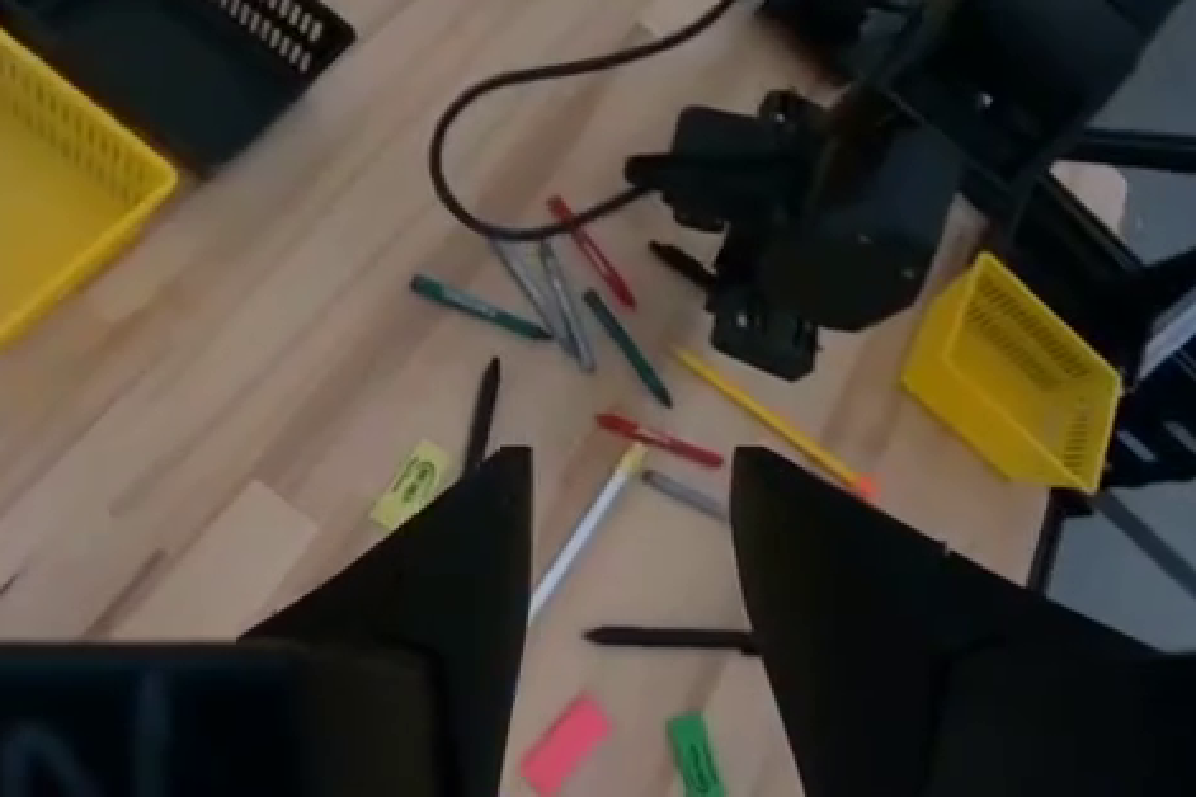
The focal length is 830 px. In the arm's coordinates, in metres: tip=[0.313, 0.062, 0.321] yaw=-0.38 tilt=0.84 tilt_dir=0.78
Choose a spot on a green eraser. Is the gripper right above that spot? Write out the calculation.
Green eraser: at (689, 729)
Going straight down, the gripper lands at: (305, 641)
Offset right in the picture ~ 0.209 m
Offset up in the picture ~ -0.039 m
Picture right, in the arm's axes = (cos(yaw), sin(yaw)) = (cos(-0.38), sin(-0.38)) = (0.929, -0.371)
Picture up, in the arm's axes = (-sin(yaw), cos(yaw)) = (0.371, 0.929)
Move = offset right * picture right + offset up * picture up = 0.209 * (0.929, -0.371) + (-0.039) * (0.371, 0.929) = (0.180, -0.114) m
Target = tip + move = (0.313, 0.062) + (0.180, -0.114) = (0.493, -0.052) m
Distance to move = sqrt(0.180**2 + (-0.114)**2) = 0.213 m
Lined up (within 0.02 m)? 0.213 >= 0.02, so no
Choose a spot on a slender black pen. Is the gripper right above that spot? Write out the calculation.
Slender black pen: at (491, 374)
Going straight down, the gripper lands at: (305, 641)
Offset right in the picture ~ 0.083 m
Offset up in the picture ~ 0.145 m
Picture right, in the arm's axes = (cos(yaw), sin(yaw)) = (cos(-0.38), sin(-0.38)) = (0.929, -0.371)
Picture up, in the arm's axes = (-sin(yaw), cos(yaw)) = (0.371, 0.929)
Move = offset right * picture right + offset up * picture up = 0.083 * (0.929, -0.371) + 0.145 * (0.371, 0.929) = (0.131, 0.104) m
Target = tip + move = (0.313, 0.062) + (0.131, 0.104) = (0.444, 0.166) m
Distance to move = sqrt(0.131**2 + 0.104**2) = 0.167 m
Lined up (within 0.02 m)? 0.167 >= 0.02, so no
